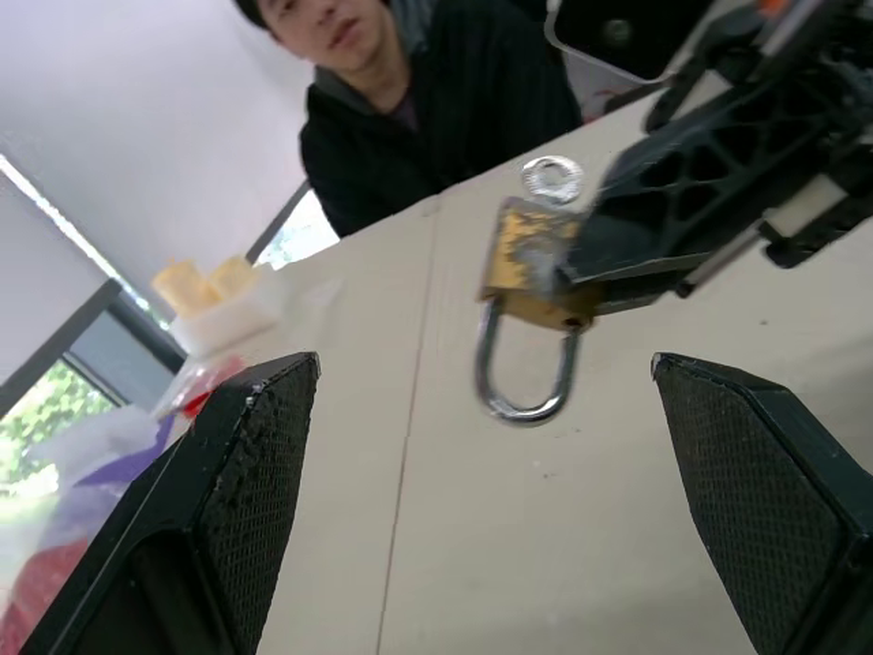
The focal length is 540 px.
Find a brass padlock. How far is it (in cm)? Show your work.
Location: (535, 235)
Edge pixels: (486, 303), (587, 328)
Apparent size = sqrt((587 - 486)^2 + (328 - 303)^2) = 104 px
Real size: about 2.0 cm
Depth = focal length * real size / apparent size = 540 * 2.0 / 104 = 10.4 cm
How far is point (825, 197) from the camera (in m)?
0.117
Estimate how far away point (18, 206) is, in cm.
79.0
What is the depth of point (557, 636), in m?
0.232
